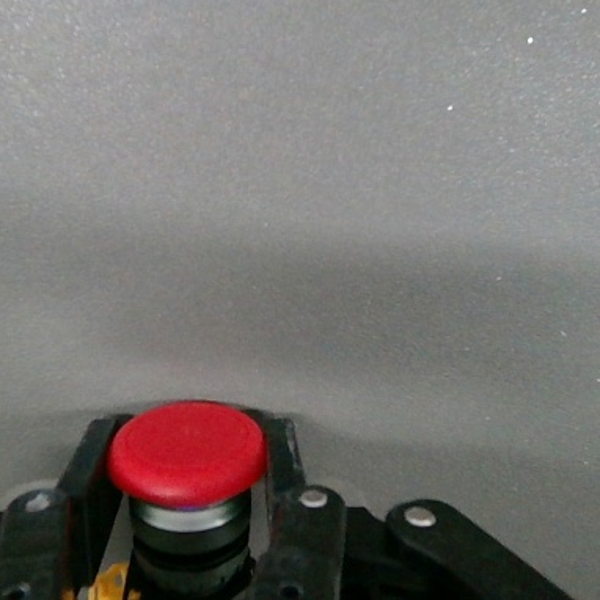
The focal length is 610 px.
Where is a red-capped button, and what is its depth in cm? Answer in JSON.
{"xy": [189, 451], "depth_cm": 14.0}
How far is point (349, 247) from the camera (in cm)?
15.8
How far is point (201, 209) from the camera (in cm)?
15.6
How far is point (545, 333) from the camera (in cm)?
16.2
